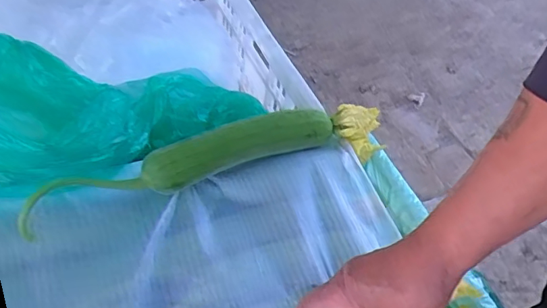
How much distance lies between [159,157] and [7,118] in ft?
0.533

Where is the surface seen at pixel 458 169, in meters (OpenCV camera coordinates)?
(0.433, 0.036, 1.161)

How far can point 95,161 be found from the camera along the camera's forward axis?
50.5 cm

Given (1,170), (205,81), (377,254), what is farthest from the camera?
(205,81)

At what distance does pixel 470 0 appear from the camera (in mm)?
1656

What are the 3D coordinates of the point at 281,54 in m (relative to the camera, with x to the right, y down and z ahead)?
(0.011, -0.145, 0.722)

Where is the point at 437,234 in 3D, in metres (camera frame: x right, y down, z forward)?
(0.122, 0.060, 0.371)

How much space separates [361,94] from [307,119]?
793 millimetres

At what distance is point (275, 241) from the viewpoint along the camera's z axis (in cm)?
52.2

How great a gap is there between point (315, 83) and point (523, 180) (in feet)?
3.420

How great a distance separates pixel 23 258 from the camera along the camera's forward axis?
18.90 inches

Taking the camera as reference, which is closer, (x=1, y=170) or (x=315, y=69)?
(x=1, y=170)

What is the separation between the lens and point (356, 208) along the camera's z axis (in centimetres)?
56.4

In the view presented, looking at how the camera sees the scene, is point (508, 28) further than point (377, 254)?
Yes

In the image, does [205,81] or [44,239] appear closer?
[44,239]

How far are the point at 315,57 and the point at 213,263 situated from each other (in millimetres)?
1018

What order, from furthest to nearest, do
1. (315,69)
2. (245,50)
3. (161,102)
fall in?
(315,69) > (245,50) > (161,102)

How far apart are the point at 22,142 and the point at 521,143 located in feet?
1.363

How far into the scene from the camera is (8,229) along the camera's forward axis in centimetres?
48.9

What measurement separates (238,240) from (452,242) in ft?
0.757

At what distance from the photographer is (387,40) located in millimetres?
1470

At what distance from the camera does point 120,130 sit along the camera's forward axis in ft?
1.752

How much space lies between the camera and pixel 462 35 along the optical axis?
4.992ft
